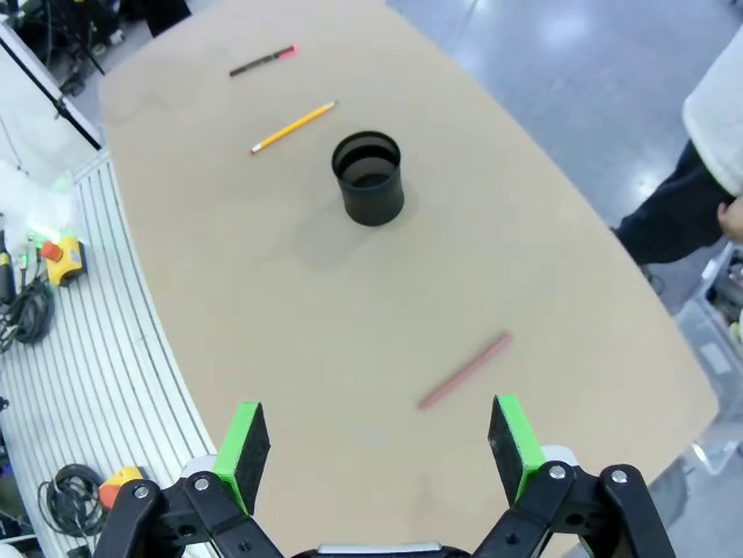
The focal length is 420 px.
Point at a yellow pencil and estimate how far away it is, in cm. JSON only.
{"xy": [323, 109], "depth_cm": 62.2}
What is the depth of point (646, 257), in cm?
106.8
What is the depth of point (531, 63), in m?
1.775
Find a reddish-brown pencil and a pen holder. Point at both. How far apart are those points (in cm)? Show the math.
Reddish-brown pencil: at (506, 337), depth ~ 48.9 cm
Pen holder: at (365, 162), depth ~ 53.4 cm
Gap in the image plane ~ 28.2 cm
Depth gap = 53.4 - 48.9 = 4.5 cm
Distance = sqrt(gap in the image plane**2 + depth gap**2) = sqrt(28.2**2 + 4.5**2) = 28.6 cm
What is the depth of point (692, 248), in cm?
86.7
